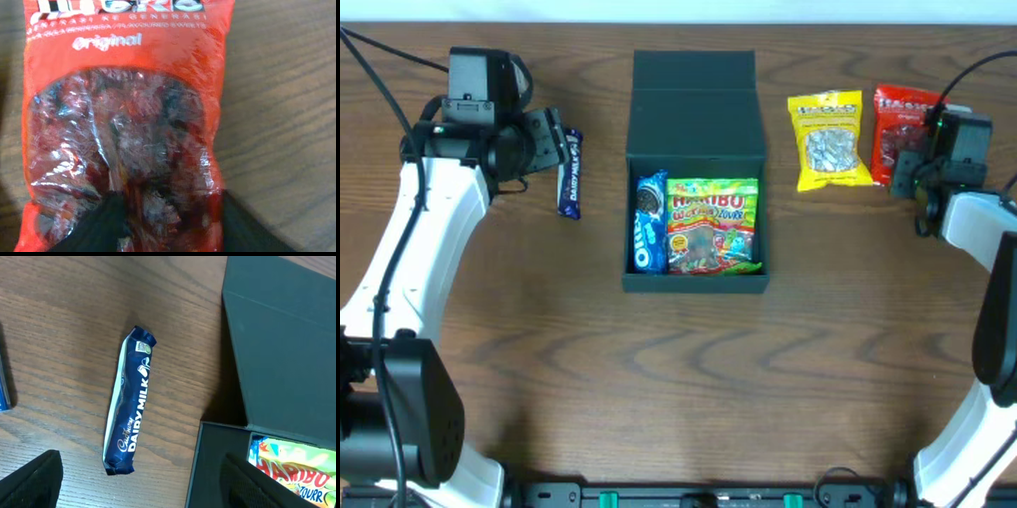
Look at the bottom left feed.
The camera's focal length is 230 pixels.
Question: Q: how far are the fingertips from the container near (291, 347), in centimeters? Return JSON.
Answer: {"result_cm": 26.1}

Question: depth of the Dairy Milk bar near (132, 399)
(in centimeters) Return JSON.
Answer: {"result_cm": 22.3}

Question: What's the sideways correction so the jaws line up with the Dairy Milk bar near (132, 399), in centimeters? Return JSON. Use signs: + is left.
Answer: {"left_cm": 0.6}

